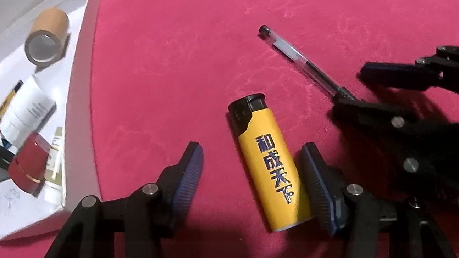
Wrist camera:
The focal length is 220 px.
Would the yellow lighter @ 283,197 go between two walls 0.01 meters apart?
no
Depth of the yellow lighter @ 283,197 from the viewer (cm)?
9.1 centimeters
